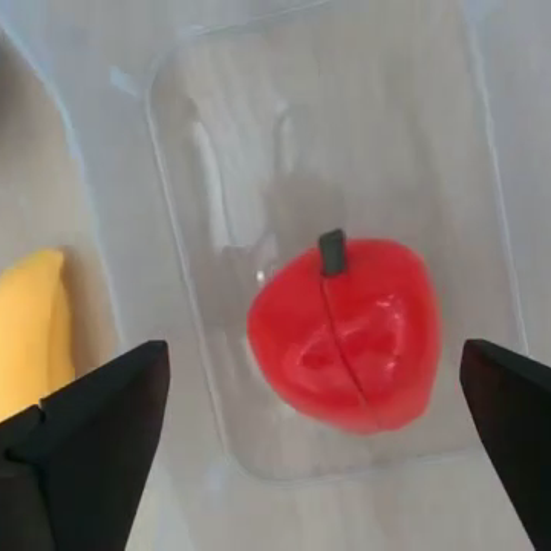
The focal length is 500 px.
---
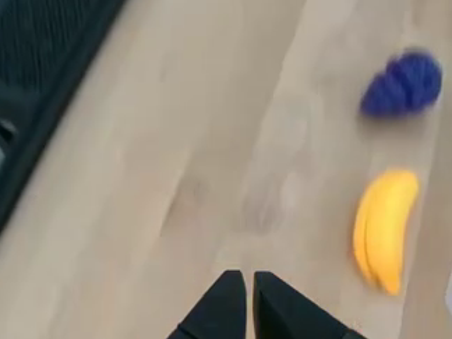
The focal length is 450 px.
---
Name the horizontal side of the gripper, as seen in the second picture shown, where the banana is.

right

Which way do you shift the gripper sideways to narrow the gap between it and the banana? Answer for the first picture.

left

